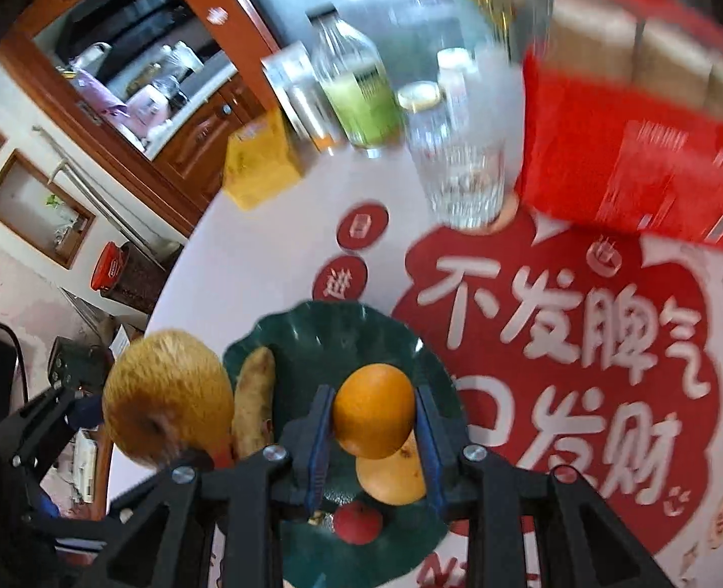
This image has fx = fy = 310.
Which sits in front relative to the camera, the spot at pixel (306, 530) or the spot at pixel (279, 166)?
Answer: The spot at pixel (306, 530).
Is the spot at pixel (496, 107) at a shallower depth than the spot at pixel (354, 173)? Yes or no?
Answer: Yes.
Estimate depth: the spot at pixel (378, 155).
Answer: Around 0.360 m.
Please determine whether the spot at pixel (345, 295) is closer to the camera than the spot at pixel (325, 562). Yes or no?
Answer: No.
